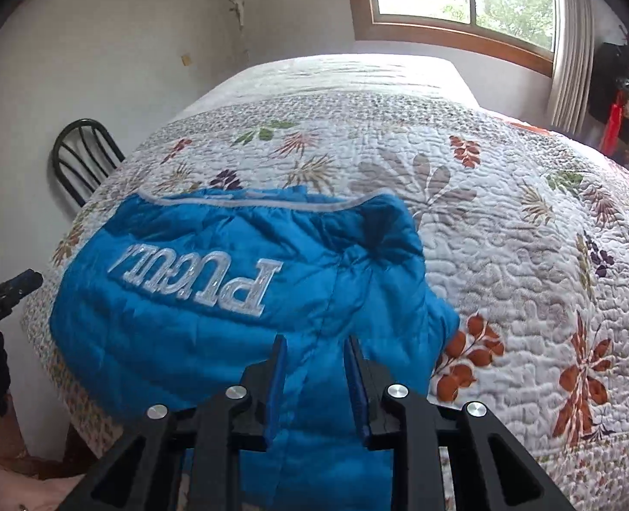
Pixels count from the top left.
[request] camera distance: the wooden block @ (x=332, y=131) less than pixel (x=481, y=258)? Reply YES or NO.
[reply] Not in frame
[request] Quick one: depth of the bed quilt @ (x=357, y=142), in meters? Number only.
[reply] 0.397
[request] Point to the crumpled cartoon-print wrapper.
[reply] Not in frame
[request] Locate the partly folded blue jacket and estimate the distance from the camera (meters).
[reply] (x=211, y=291), 0.192 m
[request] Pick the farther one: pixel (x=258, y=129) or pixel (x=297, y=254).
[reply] pixel (x=258, y=129)
